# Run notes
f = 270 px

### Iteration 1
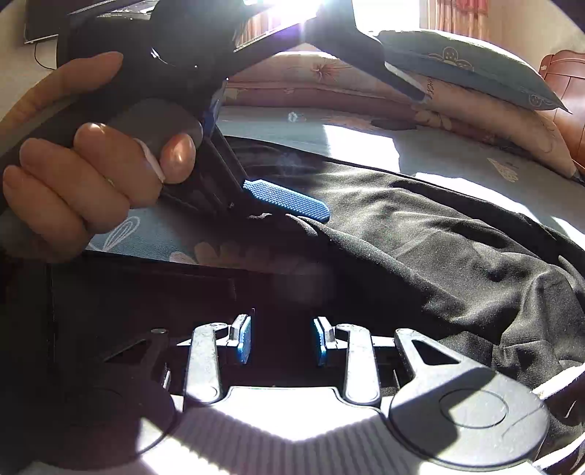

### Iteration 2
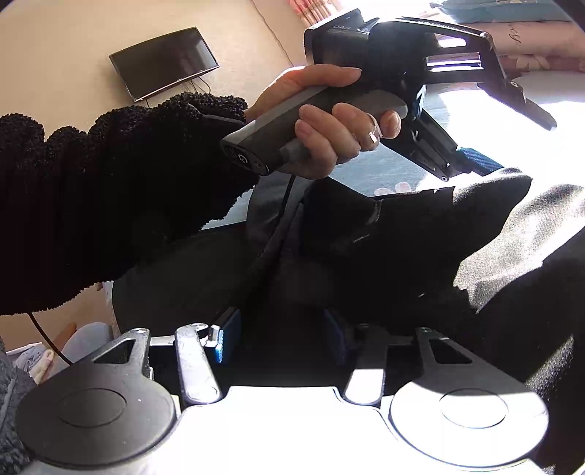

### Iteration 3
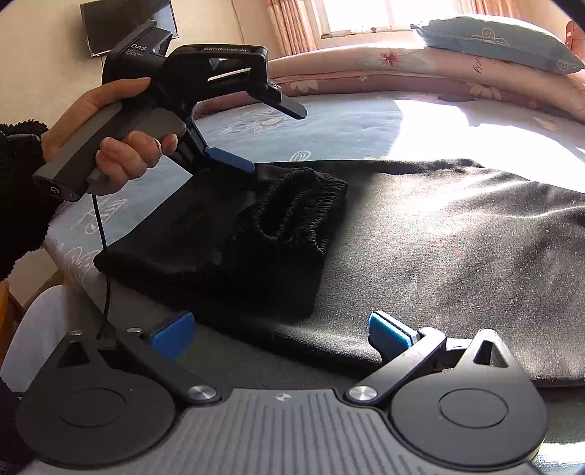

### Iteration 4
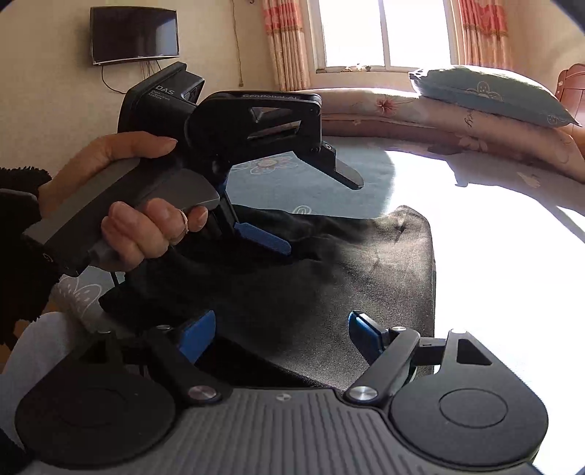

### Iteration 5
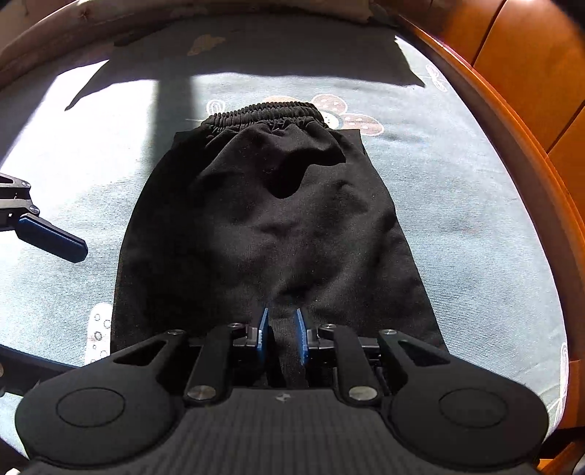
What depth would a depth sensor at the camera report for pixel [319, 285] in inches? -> 5.9 inches
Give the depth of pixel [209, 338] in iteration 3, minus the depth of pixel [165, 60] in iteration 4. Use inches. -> -53.6 inches
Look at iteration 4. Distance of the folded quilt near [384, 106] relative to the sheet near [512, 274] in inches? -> 34.2 inches
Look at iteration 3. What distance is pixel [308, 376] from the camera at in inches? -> 5.3 inches
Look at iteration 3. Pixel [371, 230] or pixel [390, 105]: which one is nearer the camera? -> Pixel [371, 230]
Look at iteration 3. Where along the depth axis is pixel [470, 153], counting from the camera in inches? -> 11.7 inches
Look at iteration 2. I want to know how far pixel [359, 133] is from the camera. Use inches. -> 6.6 inches
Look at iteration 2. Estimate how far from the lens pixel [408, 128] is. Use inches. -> 8.0 inches
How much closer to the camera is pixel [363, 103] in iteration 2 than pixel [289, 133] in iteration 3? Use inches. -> 13.0 inches
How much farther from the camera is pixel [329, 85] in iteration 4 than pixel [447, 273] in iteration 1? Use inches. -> 84.6 inches
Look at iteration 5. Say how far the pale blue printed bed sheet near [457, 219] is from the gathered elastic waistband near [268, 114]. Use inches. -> 8.8 inches
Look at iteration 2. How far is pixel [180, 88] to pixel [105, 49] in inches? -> 26.5 inches
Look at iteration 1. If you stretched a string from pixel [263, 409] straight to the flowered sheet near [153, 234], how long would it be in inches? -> 9.1 inches
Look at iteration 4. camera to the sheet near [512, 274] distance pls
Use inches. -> 9.4 inches
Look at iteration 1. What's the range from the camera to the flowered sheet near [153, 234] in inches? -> 9.5 inches
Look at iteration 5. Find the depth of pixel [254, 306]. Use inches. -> 6.0 inches
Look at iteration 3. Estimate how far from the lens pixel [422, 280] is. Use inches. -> 6.1 inches
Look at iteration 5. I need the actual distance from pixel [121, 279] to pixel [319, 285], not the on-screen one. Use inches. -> 4.9 inches
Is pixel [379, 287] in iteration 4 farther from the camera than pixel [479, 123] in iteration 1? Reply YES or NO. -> NO
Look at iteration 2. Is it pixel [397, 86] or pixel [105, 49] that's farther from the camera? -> Pixel [105, 49]
